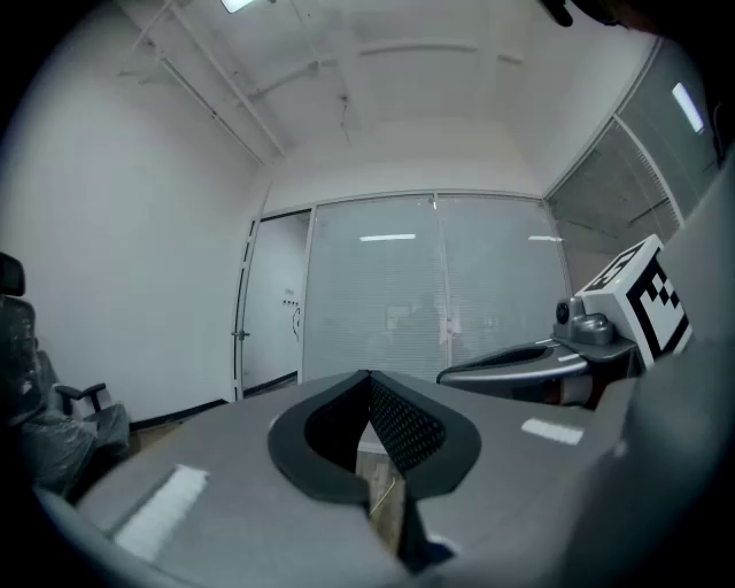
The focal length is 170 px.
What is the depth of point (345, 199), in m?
1.51
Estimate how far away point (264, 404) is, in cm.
6.4
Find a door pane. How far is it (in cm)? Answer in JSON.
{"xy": [376, 304], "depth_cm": 133.2}
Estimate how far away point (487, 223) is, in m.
1.25
